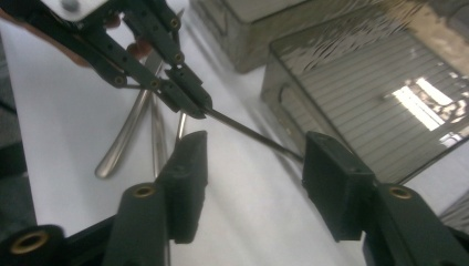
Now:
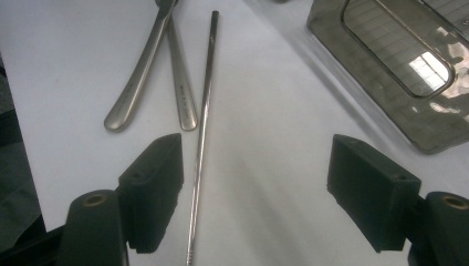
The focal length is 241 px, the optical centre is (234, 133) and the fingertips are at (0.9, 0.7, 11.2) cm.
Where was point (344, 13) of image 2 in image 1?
[281, 96]
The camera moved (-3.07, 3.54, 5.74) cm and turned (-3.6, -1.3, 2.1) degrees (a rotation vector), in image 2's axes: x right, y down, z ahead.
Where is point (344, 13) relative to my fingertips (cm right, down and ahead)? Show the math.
Match in image 1: (281, 96)
Lens distortion: small
Corrected for the turn = (281, 96) rotated by (3.6, 1.3, -2.1) degrees = (286, 78)
Parallax in y = 78 - 13 = 65 px
Pixels from centre = 78 - 133 = -55 px
Depth = (focal length * move down - pixels from centre * move ahead) / parallax = (241 * 3.54 - (-55) * 5.74) / 65 = (853.14 - (-315.7)) / 65 = 1168.84 / 65 = 18.0 cm
Right of the camera = (x - centre x) * depth / focal length = (344 - 234) * 18.0 / 241 = 8.2 cm
Down from the camera = (y - centre y) * depth / focal length = (13 - 133) * 18.0 / 241 = -9.0 cm
Offset = (right, down, depth) - fingertips = (8.2, -9.0, 18.0) - (0.9, 0.7, 11.2) = (7.3, -9.7, 6.8) cm
Would closing now pinch that exact spot? no
